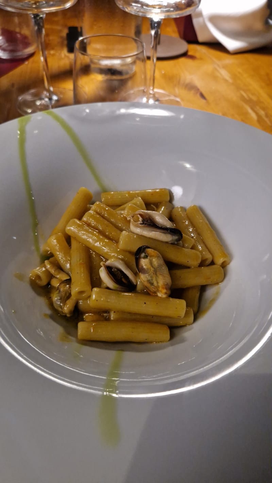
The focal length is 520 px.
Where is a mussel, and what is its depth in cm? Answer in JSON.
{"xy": [154, 226], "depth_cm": 30.8}
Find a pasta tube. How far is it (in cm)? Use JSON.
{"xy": [136, 303], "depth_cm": 29.7}
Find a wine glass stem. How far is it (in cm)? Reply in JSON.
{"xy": [43, 50], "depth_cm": 44.6}
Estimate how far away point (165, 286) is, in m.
0.292
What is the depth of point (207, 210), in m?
0.345
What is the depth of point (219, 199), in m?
0.338
